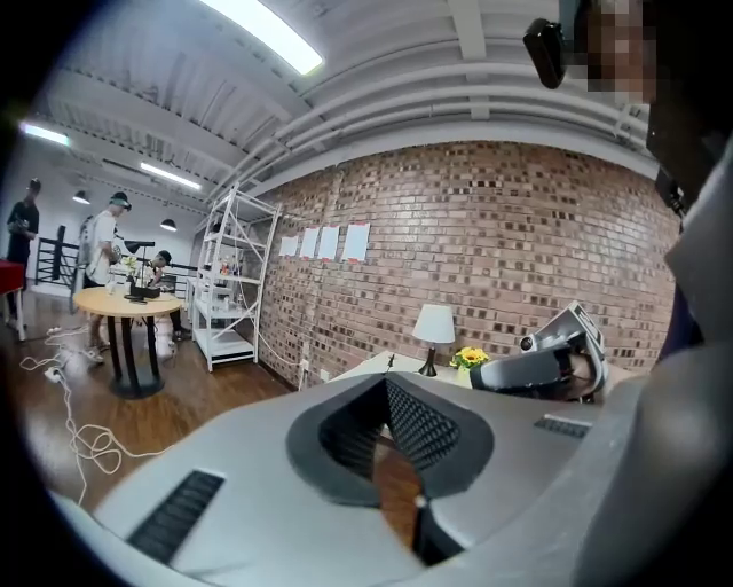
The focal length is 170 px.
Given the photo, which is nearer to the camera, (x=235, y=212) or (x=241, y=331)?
(x=235, y=212)

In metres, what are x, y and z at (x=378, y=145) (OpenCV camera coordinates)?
(0.006, -1.333, 1.343)

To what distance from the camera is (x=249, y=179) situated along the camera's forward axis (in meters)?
2.178

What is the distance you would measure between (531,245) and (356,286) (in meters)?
1.163

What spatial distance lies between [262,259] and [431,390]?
219.7 centimetres

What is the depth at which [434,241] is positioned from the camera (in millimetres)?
1046

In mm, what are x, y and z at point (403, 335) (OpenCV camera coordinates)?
(164, 300, 1065)

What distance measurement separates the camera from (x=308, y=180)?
1.718 m

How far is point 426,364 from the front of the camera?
82.4cm

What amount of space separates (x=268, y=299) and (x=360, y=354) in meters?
1.281

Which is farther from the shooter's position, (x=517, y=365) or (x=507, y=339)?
(x=507, y=339)

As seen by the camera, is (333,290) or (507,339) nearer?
(507,339)

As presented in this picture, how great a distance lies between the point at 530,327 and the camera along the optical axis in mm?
750

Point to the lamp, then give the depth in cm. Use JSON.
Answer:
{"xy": [435, 327], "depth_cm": 75.6}

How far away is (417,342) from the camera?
3.353ft

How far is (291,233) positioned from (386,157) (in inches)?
47.74

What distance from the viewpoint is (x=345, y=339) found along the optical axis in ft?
4.094

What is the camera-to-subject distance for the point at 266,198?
2.153m
